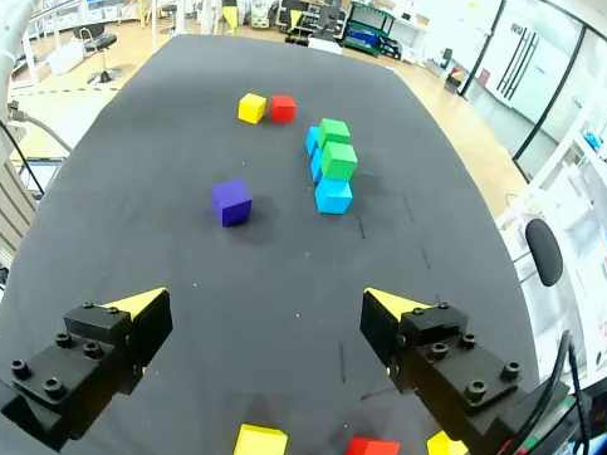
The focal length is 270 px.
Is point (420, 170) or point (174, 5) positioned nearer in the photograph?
point (420, 170)

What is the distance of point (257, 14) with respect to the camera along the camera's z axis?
9.162 feet

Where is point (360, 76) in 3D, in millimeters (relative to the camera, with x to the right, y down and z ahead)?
(155, -382, 591)

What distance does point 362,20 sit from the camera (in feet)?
10.174

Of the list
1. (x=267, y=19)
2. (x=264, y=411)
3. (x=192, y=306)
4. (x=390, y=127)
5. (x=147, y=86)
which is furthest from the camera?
(x=267, y=19)

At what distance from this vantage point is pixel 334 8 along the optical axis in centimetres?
183.5

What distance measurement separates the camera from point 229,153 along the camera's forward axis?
0.313m

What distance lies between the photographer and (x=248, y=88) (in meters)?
0.417

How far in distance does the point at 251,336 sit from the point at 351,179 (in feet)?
0.762

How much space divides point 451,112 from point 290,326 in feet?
11.867

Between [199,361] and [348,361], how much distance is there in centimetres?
12.5

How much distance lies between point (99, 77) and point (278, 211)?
99.19 inches

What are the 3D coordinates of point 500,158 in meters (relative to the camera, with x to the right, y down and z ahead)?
(2.458, -0.743, 2.521)

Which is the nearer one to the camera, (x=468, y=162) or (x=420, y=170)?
(x=420, y=170)

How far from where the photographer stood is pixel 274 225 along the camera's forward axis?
0.272m

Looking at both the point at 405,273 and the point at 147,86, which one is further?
the point at 147,86

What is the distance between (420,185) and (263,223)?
0.256 m

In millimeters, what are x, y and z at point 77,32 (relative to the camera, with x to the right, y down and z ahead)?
(-1699, -1458, 1021)

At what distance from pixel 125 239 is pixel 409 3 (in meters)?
5.035

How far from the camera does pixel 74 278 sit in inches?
6.90

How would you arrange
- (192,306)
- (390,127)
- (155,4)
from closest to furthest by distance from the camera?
(192,306) → (390,127) → (155,4)

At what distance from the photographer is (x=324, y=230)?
0.937ft

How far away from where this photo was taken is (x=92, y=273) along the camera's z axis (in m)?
0.185
